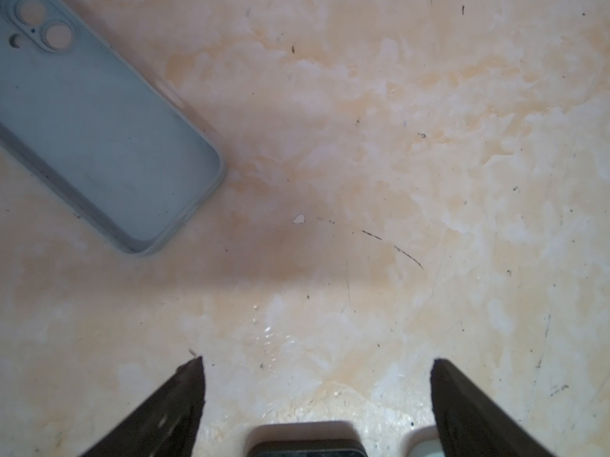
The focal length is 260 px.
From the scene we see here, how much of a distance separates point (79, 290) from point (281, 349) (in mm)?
114

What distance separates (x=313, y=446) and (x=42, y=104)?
23.2cm

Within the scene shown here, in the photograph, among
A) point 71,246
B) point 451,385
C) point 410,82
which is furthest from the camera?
point 410,82

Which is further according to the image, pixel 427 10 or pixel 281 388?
pixel 427 10

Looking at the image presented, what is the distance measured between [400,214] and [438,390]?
0.104m

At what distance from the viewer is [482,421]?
0.065 m

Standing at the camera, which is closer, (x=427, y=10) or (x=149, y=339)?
(x=149, y=339)

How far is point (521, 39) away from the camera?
18.7 centimetres

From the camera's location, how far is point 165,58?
0.529 ft

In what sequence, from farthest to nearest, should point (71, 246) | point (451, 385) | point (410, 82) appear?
1. point (410, 82)
2. point (71, 246)
3. point (451, 385)

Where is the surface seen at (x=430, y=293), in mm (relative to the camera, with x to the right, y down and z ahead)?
(83, 40, 171)

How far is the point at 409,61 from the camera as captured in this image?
6.99 inches

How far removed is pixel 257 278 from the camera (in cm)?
16.0

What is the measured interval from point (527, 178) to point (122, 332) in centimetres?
27.6

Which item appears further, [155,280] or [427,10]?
[427,10]

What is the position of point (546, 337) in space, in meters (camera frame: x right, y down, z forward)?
(0.169, 0.072, 0.178)

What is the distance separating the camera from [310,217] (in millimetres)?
165

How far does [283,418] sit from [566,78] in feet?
0.987

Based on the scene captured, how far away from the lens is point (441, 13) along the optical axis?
182 mm

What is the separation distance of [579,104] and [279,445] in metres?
0.305

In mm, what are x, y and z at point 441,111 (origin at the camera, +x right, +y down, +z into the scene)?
(95, -76, 178)

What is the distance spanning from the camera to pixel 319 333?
162 millimetres

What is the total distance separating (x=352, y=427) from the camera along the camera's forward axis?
0.162 metres
